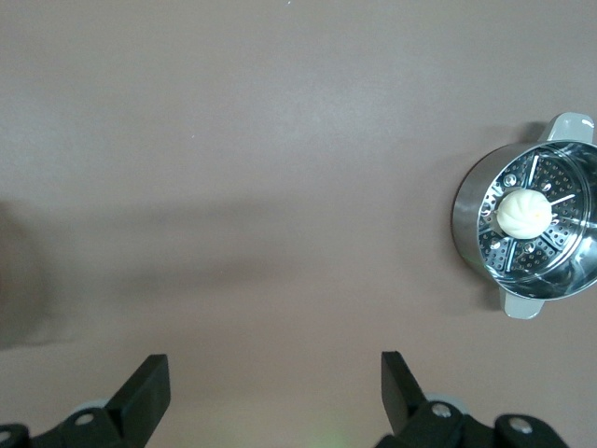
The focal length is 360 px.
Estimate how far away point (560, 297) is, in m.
0.545
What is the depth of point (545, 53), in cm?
54.4
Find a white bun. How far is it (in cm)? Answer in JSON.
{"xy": [522, 213], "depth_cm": 54.9}
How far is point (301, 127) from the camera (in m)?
0.545
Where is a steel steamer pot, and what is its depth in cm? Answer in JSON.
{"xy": [471, 224], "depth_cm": 53.3}
